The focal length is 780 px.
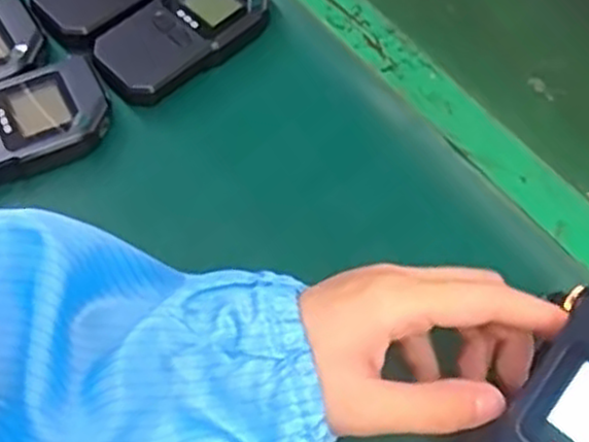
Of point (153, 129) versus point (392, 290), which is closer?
point (392, 290)

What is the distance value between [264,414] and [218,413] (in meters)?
0.020

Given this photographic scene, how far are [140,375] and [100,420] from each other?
0.025 meters

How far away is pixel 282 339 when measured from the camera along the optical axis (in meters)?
0.318

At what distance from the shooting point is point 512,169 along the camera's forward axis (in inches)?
17.67

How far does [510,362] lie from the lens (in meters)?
0.339

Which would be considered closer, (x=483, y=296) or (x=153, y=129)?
(x=483, y=296)

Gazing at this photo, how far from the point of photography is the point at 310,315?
12.82 inches

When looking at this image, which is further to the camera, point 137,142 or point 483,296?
point 137,142

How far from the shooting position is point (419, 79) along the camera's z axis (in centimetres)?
47.2

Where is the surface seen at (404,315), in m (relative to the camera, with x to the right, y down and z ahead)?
(0.043, 0.038, 0.317)

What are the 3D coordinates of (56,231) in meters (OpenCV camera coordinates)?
(-0.103, 0.004, 0.328)

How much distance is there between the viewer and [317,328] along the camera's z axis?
32.2 cm

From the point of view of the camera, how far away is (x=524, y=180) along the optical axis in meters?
0.446

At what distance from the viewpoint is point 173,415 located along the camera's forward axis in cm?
31.2

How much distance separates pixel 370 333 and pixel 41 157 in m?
0.208

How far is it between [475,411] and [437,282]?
2.10 inches

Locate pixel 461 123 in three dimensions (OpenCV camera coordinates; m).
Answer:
(0.097, -0.057, 0.460)

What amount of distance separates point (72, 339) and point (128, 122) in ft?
0.544

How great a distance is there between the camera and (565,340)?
0.303m

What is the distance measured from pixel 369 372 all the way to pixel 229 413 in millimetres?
60
